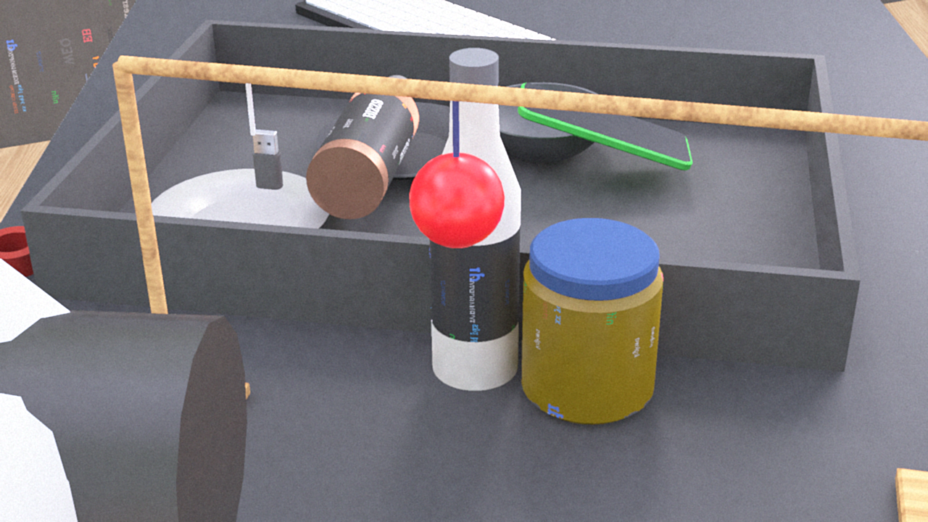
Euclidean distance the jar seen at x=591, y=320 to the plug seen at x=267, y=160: 24 centimetres
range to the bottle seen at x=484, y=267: 84 centimetres
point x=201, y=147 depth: 121 centimetres
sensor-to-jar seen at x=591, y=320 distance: 81 centimetres
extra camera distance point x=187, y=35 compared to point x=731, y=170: 30 centimetres
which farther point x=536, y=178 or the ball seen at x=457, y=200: Point x=536, y=178
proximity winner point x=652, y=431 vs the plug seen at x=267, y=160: The plug seen at x=267, y=160
